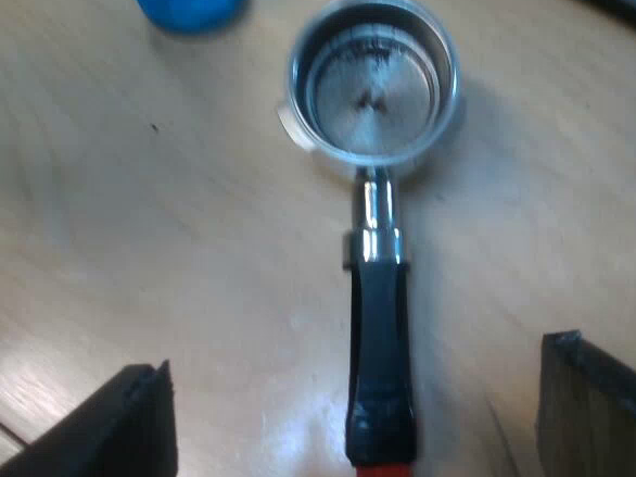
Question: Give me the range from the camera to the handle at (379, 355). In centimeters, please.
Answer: 23.8 cm

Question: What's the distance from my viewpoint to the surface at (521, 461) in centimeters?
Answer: 25.2 cm

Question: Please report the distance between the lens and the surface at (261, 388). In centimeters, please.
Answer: 26.8 cm

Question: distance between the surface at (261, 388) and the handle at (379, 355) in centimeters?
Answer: 5.7 cm

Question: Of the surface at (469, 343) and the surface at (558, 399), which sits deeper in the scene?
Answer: the surface at (469, 343)

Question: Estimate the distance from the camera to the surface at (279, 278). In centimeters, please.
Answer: 27.8 cm

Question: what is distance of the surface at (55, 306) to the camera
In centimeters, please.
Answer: 28.3 cm

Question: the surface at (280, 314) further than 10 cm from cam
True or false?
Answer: true

